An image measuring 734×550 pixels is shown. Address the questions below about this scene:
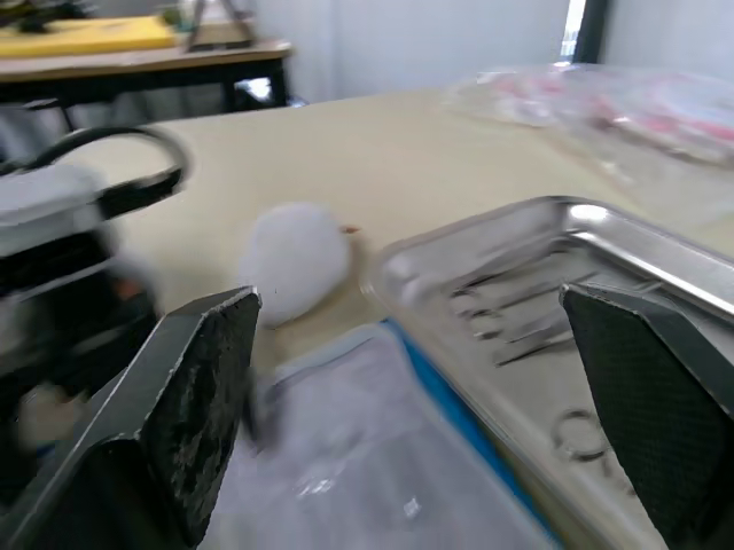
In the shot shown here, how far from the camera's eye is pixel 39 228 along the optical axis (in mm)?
148

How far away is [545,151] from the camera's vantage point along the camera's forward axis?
51.6 centimetres

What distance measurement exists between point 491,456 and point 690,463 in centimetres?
14.4

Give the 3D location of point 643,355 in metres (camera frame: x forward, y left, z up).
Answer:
(0.071, -0.044, -0.014)

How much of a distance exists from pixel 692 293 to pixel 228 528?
0.285 meters

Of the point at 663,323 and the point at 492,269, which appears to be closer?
the point at 663,323

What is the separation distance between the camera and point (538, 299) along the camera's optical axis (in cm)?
28.5

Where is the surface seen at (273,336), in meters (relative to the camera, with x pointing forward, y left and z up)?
(0.266, 0.056, -0.039)

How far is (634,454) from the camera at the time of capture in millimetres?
76

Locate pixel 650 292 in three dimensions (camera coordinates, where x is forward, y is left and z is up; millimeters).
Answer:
(285, -181, -14)

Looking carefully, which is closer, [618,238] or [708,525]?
[708,525]

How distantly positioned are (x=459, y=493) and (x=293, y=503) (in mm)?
69

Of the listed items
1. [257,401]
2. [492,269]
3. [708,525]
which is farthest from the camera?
[492,269]

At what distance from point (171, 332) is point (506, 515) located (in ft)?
0.529

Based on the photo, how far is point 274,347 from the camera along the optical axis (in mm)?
259

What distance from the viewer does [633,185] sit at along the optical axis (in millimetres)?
436

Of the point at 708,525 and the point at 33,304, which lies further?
the point at 33,304

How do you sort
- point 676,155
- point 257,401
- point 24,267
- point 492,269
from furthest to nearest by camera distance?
point 676,155, point 492,269, point 257,401, point 24,267

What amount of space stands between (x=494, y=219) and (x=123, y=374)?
0.258 metres

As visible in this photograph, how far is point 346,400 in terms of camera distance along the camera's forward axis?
226 mm

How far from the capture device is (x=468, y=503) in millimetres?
181

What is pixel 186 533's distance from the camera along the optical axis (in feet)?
0.206

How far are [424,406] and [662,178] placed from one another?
383mm
